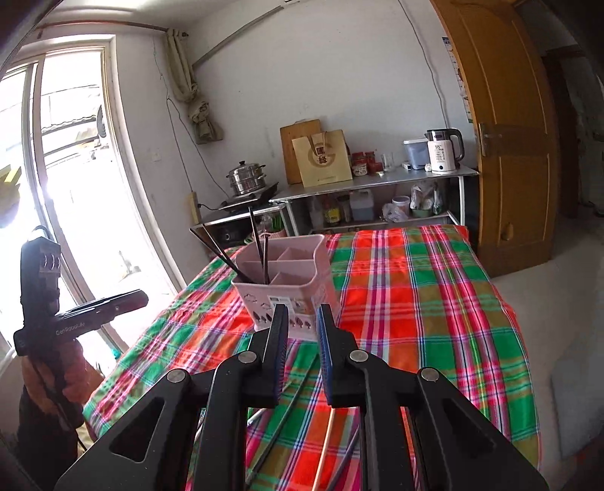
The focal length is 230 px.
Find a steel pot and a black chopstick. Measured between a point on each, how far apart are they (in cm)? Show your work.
Steel pot: at (246, 178), depth: about 147.3 cm
Black chopstick: at (267, 280), depth: about 33.5 cm
Difference across the image: about 62.8 cm
Depth difference = 147.3 - 33.5 = 113.8 cm
Total distance = sqrt(difference across the image^2 + depth difference^2) = sqrt(62.8^2 + 113.8^2) = 130.0 cm
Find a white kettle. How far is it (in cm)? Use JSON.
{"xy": [443, 161], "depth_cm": 95.4}
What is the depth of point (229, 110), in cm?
155.8
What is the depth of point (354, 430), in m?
0.204
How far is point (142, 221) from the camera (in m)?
1.255
